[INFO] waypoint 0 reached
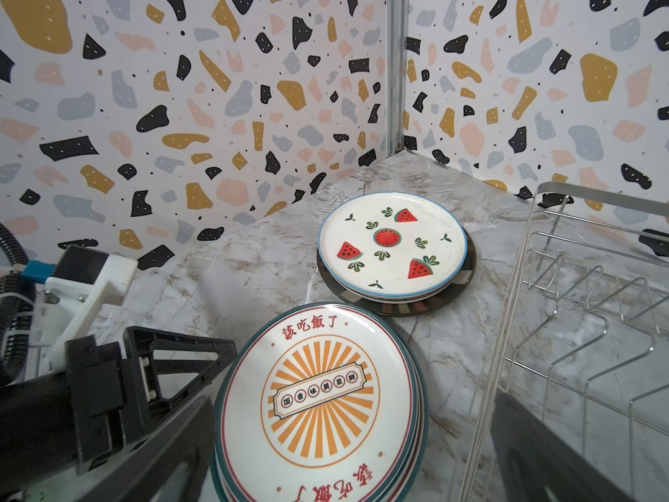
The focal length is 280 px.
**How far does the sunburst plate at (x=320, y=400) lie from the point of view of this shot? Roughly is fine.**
0.27 meters

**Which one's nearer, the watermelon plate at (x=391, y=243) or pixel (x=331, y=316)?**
pixel (x=331, y=316)

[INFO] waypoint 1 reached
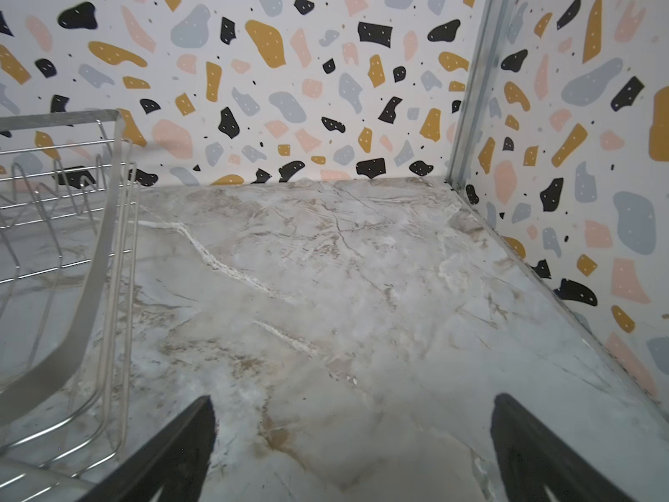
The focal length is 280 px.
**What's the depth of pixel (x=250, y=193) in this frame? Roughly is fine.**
0.46 meters

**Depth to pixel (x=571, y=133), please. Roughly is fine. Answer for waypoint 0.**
0.41 meters

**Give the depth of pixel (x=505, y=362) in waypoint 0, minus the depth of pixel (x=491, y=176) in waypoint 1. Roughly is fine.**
-0.17 meters

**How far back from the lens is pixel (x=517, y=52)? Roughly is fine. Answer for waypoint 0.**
0.43 meters

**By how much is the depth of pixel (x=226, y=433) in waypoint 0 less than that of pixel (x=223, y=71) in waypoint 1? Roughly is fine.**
0.17 meters

